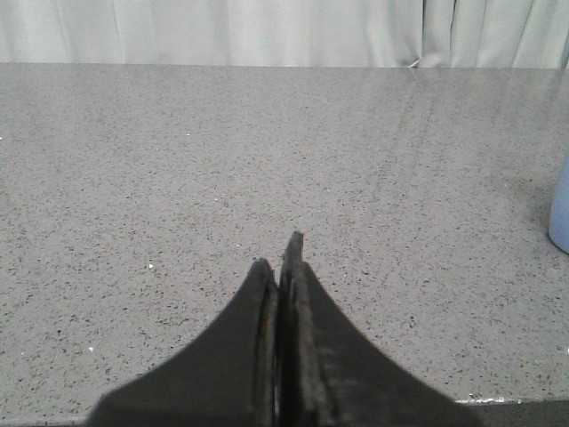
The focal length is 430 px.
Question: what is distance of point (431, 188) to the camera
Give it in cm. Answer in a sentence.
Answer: That's 45.8 centimetres.

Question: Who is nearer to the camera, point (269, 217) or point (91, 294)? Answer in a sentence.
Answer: It's point (91, 294).

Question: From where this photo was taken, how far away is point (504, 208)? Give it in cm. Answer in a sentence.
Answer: I'd say 43.1 centimetres.

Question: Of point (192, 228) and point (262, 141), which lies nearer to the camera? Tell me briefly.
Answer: Point (192, 228).

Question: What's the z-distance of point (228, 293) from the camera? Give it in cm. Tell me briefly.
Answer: Looks like 32.7 centimetres.

